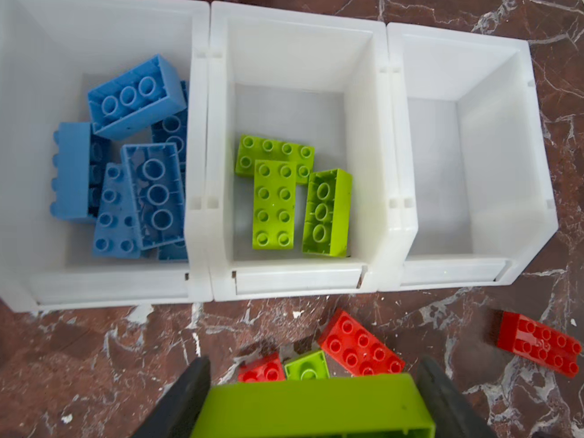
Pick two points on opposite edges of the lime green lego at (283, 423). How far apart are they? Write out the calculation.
Real size: about 5.8 cm
Edge pixels: (196, 423), (434, 423)
Apparent size = 434 - 196 = 238 px
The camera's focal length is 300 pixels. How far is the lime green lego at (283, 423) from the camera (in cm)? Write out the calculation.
Depth = focal length * real size / apparent size = 300 * 5.8 / 238 = 7.3 cm
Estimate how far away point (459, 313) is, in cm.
27.3
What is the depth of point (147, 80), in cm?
20.7
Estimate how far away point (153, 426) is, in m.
0.067
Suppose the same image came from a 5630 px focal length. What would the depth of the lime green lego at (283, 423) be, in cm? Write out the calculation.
Depth = focal length * real size / apparent size = 5630 * 5.8 / 238 = 137.2 cm
